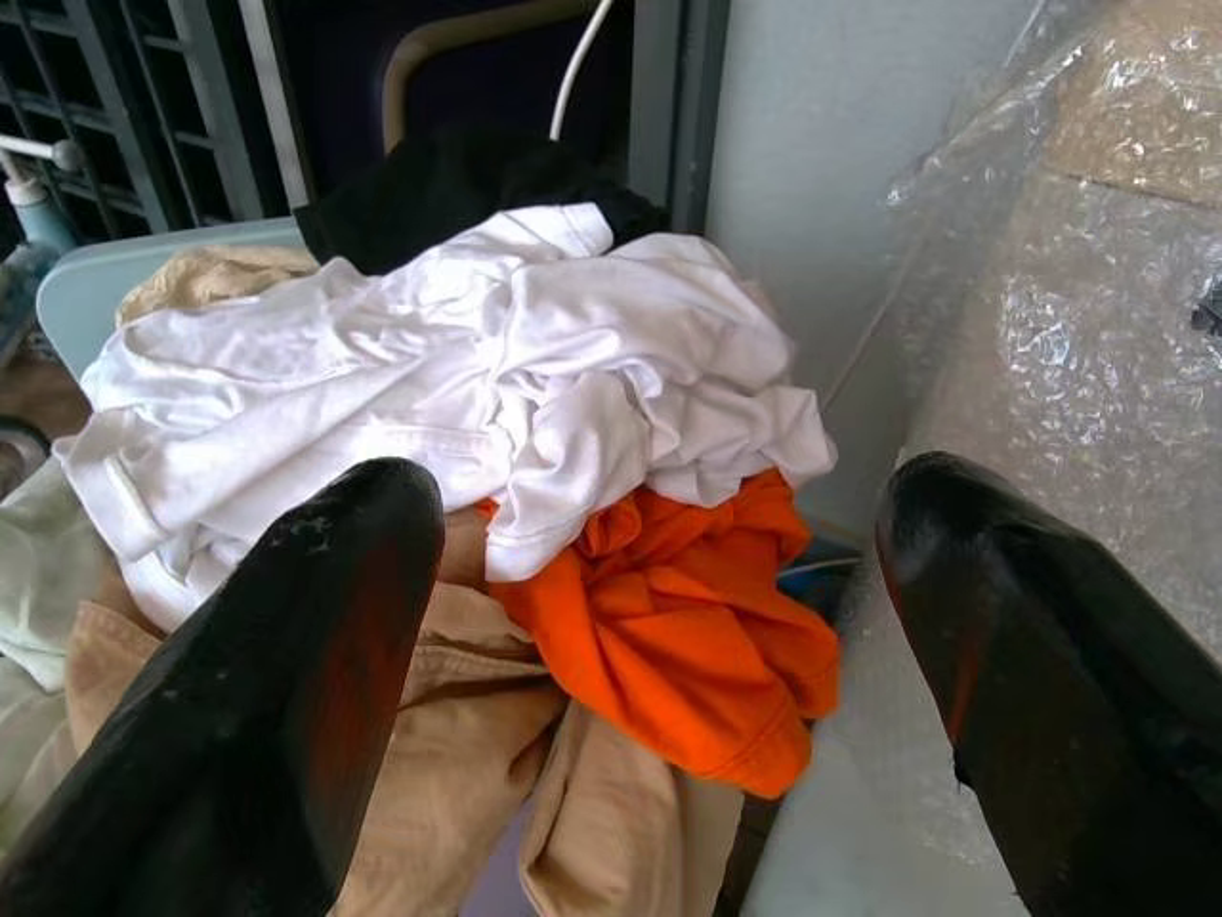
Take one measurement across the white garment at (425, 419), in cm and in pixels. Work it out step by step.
Real size ≈ 27.4 cm
Edge pixels: (93, 518), (771, 318)
Size in the image = √((771 − 93)² + (518 − 318)²) = 707 px
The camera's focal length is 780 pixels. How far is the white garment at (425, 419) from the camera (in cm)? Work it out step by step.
Depth = focal length × real size / size in the image = 780 × 27.4 / 707 = 30.2 cm
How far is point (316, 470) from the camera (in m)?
0.29
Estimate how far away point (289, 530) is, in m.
0.08
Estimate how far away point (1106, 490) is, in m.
0.26
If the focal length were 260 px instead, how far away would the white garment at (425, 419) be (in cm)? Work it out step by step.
Depth = focal length × real size / size in the image = 260 × 27.4 / 707 = 10.1 cm
